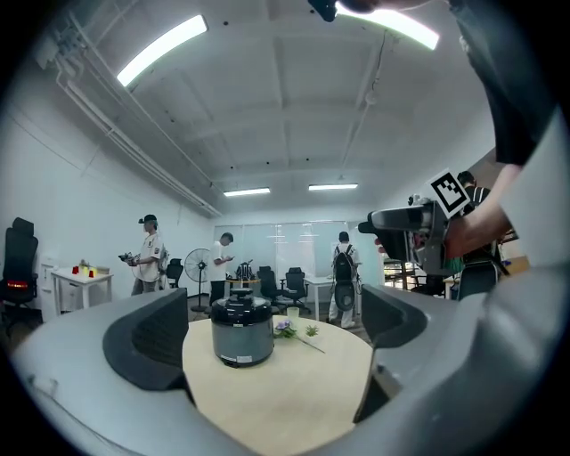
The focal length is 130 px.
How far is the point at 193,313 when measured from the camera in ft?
7.432

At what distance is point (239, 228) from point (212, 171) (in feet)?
6.716

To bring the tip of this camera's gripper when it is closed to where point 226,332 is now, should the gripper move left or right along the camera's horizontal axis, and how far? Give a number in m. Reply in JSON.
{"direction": "left", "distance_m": 0.202}

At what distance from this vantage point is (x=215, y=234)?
4.441 meters

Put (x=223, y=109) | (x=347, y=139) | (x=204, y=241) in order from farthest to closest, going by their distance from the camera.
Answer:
(x=204, y=241) > (x=347, y=139) > (x=223, y=109)

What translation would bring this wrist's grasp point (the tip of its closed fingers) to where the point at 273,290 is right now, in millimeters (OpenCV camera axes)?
(-217, 1593, 3113)

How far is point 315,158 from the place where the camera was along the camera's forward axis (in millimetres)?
3407

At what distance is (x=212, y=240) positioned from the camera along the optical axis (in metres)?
4.396

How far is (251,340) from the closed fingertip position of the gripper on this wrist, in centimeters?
46.7

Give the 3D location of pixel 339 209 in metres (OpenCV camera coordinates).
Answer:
(1.947, -0.565, 4.300)

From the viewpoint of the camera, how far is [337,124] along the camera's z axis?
241.3cm

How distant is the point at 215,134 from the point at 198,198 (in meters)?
1.671

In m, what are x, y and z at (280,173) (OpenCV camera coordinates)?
(-0.030, -1.491, 3.598)

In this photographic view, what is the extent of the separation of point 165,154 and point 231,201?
2651 mm

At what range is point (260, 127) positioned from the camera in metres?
2.527

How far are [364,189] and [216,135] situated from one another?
494.7cm

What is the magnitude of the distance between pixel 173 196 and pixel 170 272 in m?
1.951

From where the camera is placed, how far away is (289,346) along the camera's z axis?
0.500m

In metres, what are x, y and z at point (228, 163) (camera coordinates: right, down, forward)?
(-1.539, -1.815, 3.500)

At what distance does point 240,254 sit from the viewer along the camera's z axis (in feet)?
13.724

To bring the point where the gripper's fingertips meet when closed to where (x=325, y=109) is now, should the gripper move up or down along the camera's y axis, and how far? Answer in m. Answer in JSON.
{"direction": "up", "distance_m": 2.394}

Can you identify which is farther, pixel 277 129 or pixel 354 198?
pixel 354 198

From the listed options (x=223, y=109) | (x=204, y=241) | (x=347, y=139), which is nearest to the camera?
(x=223, y=109)

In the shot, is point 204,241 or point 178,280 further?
point 204,241

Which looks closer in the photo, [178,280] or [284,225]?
[178,280]

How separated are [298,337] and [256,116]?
3280mm

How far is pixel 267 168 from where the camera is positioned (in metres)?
3.614
